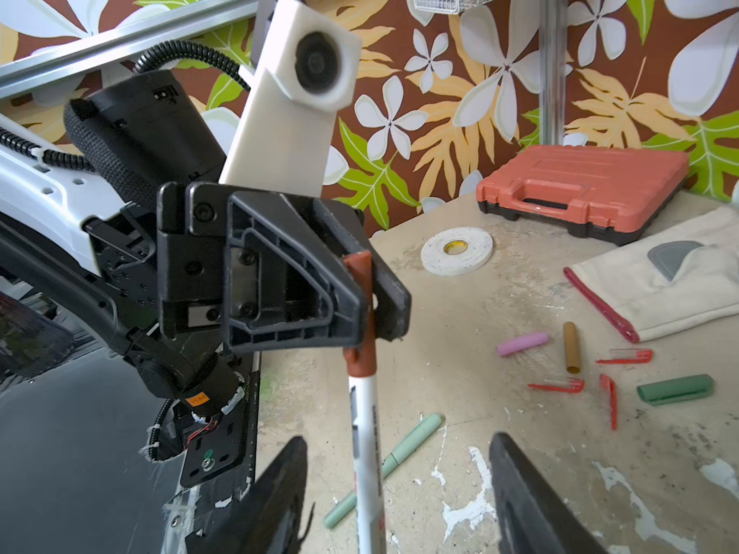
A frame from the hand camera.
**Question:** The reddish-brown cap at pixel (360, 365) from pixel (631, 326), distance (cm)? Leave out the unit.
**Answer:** 34.2

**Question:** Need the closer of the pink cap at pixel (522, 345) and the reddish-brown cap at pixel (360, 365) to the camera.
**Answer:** reddish-brown cap

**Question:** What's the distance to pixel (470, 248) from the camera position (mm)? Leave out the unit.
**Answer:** 506

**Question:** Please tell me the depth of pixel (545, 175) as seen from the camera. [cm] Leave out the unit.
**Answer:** 50.4

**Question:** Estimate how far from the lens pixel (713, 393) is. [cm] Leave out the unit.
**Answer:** 24.9

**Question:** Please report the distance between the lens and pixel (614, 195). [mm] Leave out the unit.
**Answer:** 404

